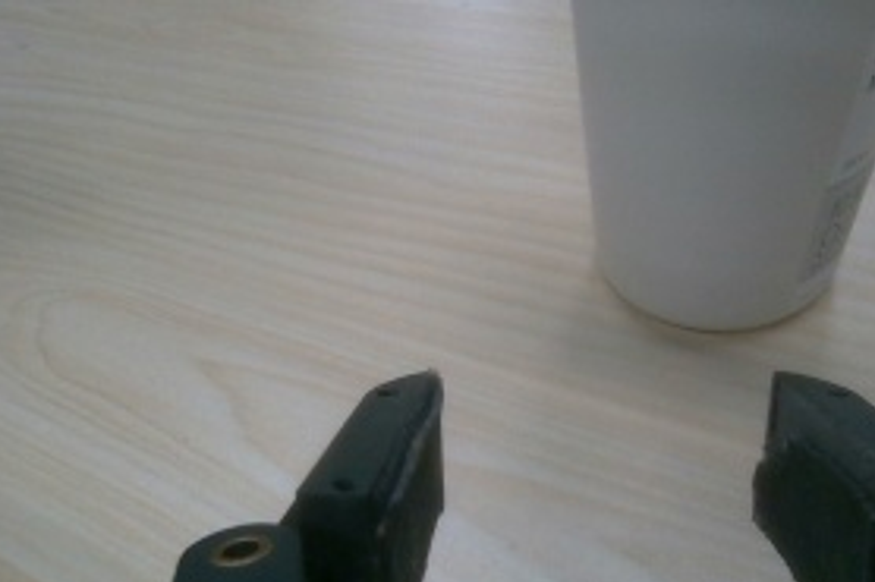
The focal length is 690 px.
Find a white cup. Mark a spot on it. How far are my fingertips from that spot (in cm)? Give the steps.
Where the fingertips would meet: at (595, 418), depth ≈ 11.2 cm
White cup: at (744, 89), depth ≈ 12.9 cm
Forward = object depth − fingertip depth = 12.9 − 11.2 = 1.7 cm
Right of the fingertips ≈ 3.0 cm
Down from the fingertips ≈ -6.1 cm
Distance = √(forward² + right² + down²) = √(1.7² + 3.0² + (-6.1)²) = 7.0 cm
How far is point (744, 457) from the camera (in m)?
0.167
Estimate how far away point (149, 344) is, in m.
0.213
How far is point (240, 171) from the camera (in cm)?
26.4
